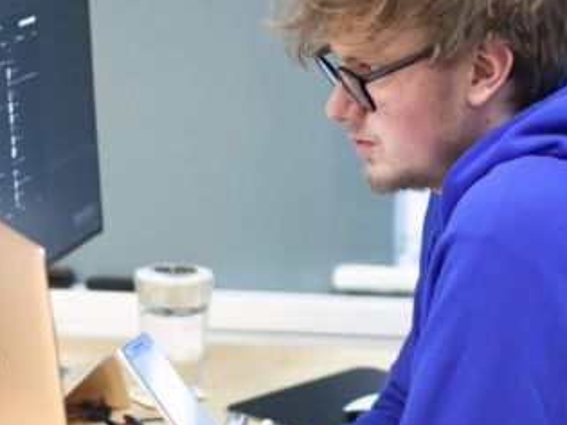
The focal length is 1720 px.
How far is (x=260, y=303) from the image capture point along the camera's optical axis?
2602 millimetres

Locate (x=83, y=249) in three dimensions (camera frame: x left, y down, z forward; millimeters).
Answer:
(308, 57, 2652)

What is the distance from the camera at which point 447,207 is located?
1.55m

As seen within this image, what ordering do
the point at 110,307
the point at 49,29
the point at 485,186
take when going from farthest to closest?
the point at 110,307 → the point at 49,29 → the point at 485,186

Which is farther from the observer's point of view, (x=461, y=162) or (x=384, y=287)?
(x=384, y=287)

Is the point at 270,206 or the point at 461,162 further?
the point at 270,206

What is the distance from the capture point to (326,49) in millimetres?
1719

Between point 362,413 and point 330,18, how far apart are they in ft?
1.83

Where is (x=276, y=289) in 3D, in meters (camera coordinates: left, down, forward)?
(0.01, 0.12, 2.64)

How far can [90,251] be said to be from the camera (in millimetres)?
2648

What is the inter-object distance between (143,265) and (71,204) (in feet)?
1.64

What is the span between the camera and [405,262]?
2661 mm

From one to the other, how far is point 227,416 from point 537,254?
2.66 ft

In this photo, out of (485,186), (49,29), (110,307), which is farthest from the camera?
(110,307)

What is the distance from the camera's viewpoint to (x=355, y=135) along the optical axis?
67.0 inches

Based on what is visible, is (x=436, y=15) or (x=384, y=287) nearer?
(x=436, y=15)

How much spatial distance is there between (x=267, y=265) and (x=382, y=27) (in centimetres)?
105

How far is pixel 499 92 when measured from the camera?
1.64m

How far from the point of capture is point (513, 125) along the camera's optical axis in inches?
59.7

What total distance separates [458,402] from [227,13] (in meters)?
1.29

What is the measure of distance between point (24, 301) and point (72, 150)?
98cm

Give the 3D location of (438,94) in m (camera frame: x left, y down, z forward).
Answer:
(-0.15, -0.11, 1.62)
